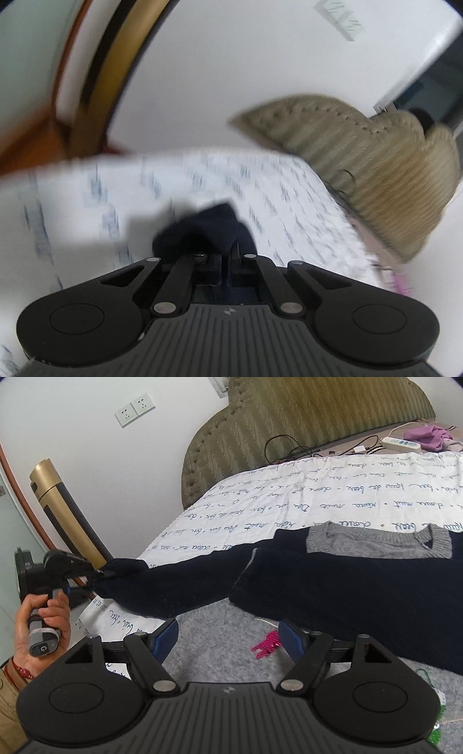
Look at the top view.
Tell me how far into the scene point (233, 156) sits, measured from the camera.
38.6 cm, roughly.
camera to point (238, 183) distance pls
I'd estimate 32.9 cm.
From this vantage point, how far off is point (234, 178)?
Point (234, 178) sits about 33.1 cm away.
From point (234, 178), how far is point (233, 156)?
Looks like 6.9 cm.
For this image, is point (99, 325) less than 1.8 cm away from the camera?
no
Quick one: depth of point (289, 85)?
Looks like 64.0 cm.
